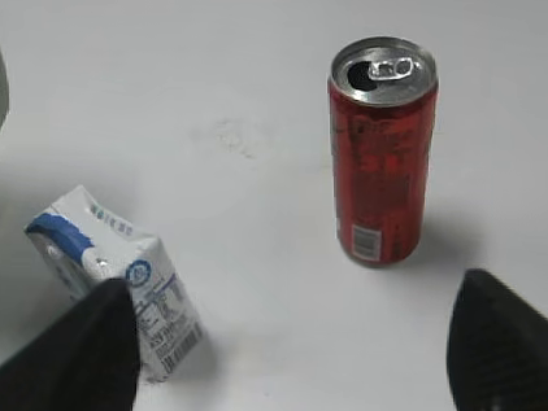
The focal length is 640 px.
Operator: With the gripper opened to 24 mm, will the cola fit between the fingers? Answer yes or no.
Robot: no
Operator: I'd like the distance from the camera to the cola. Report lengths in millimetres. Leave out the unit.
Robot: 328
